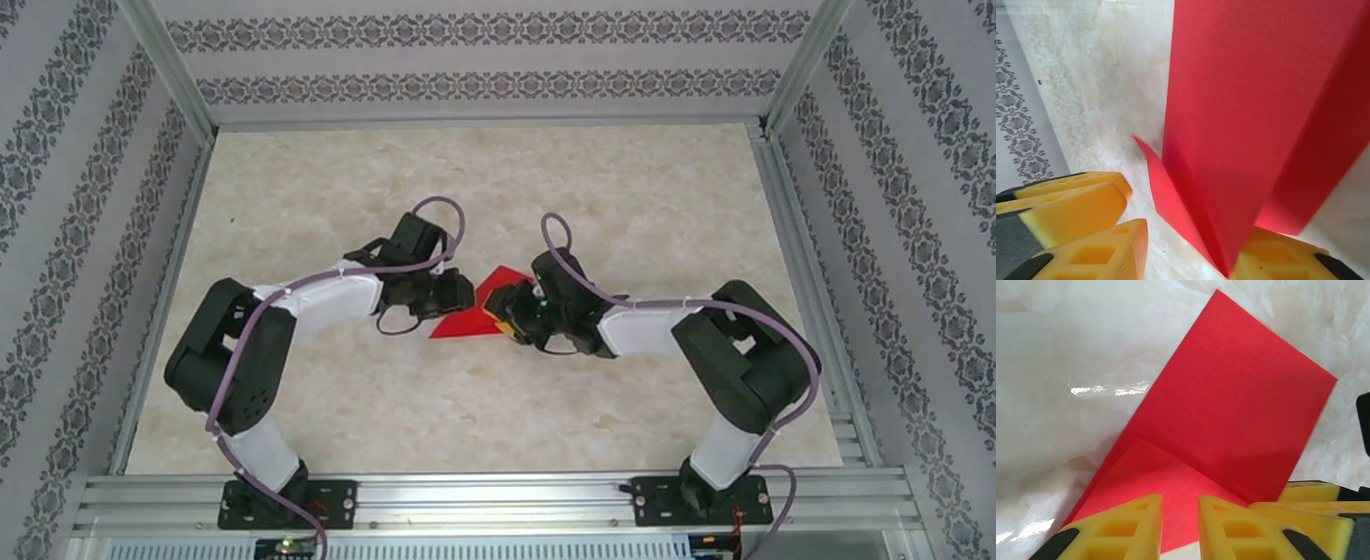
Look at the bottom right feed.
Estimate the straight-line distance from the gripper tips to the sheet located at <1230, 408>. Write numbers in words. eight centimetres
